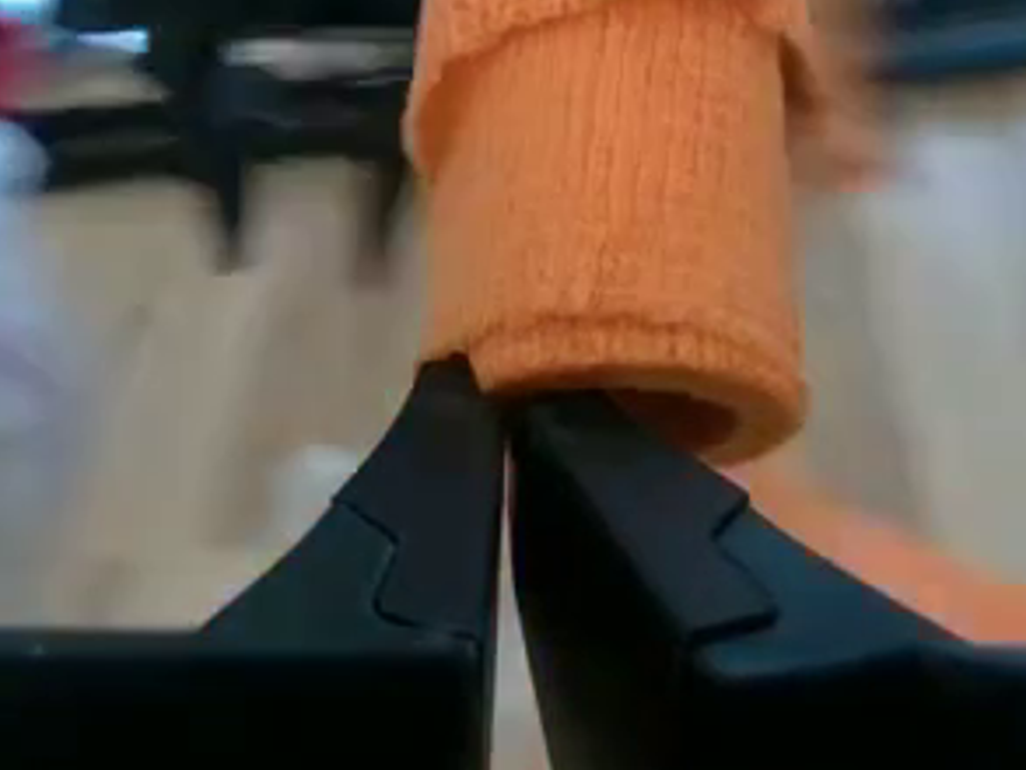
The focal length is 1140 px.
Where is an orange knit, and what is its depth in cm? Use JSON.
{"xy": [611, 78], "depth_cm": 10.7}
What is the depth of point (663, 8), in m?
0.111
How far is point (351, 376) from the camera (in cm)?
56.2
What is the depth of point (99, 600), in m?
0.500
